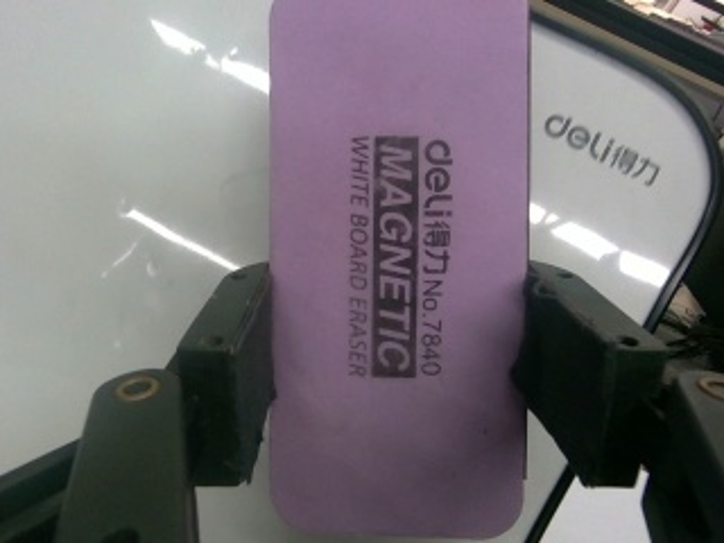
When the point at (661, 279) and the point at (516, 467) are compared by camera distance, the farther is the point at (661, 279).
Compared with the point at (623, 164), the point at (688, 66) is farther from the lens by ninety-three centimetres.
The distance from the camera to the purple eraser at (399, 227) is nine centimetres.
